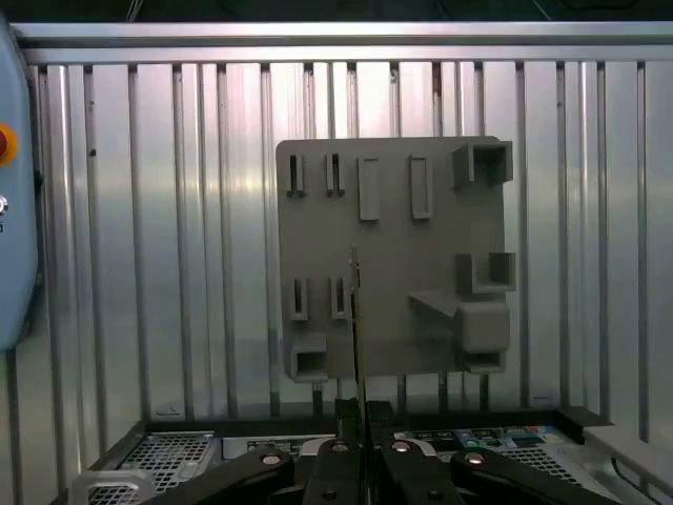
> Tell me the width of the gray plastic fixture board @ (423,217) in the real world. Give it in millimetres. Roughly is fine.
Looks like 199 millimetres.
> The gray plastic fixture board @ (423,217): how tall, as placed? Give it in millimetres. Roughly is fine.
It's 144 millimetres tall.
